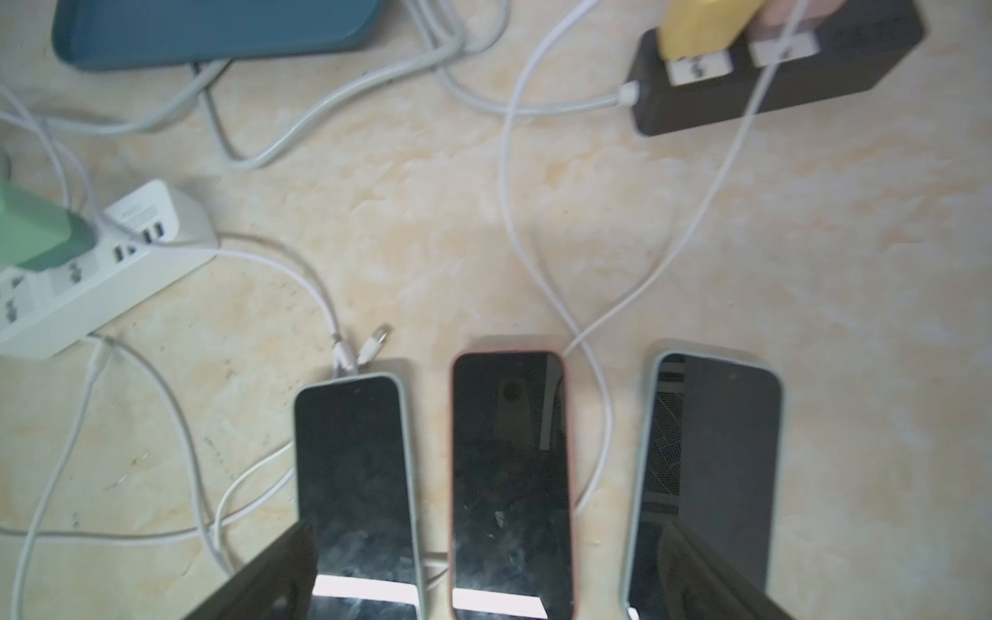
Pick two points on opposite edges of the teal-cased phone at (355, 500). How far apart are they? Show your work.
True size ≈ 7.4 cm
Edge pixels: (298, 507), (415, 494)
Size in the image = √((415 − 298)² + (507 − 494)²) = 118 px
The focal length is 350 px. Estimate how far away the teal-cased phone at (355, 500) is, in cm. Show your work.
Depth = focal length × true size / size in the image = 350 × 7.4 / 118 = 21.9 cm
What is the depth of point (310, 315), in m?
0.24
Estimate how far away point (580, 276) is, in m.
0.23
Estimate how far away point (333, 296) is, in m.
0.24
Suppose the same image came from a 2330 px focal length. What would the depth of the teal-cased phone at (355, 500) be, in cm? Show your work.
Depth = focal length × true size / size in the image = 2330 × 7.4 / 118 = 146.1 cm
